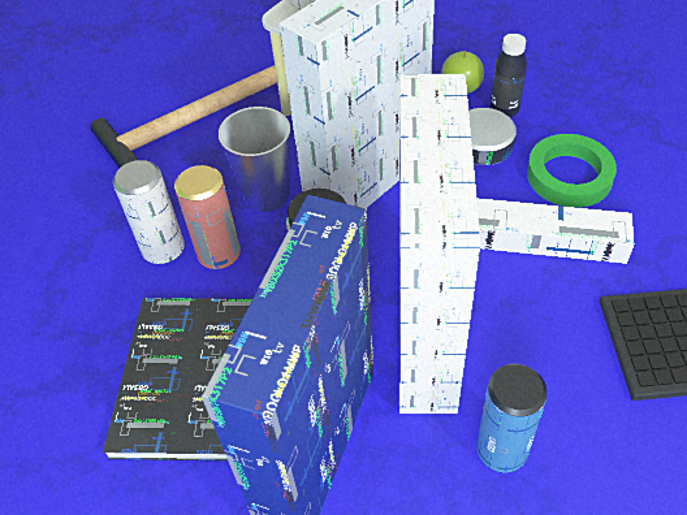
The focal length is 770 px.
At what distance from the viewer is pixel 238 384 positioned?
54.5cm

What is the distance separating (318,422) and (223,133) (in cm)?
42.8

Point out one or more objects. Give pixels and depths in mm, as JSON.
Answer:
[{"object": "hammer", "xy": [177, 117], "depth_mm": 1097}, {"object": "can", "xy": [510, 416], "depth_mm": 679}, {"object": "cup", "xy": [259, 169], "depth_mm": 936}]

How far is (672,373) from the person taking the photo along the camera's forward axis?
0.818 m

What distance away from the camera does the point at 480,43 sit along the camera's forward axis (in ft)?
3.954

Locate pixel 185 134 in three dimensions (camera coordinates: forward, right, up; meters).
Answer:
(1.109, -0.224, 0.175)

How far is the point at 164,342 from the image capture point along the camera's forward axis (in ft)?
2.875

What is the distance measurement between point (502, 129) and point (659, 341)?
354 millimetres

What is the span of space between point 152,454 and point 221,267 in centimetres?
24.3

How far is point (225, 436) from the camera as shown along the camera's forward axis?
0.586 meters

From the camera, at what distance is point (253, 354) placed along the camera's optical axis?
1.834 ft

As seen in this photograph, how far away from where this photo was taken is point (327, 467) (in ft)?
2.436

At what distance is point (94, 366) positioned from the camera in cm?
88.4

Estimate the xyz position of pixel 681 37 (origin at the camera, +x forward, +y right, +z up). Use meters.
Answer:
(1.192, 0.535, 0.349)
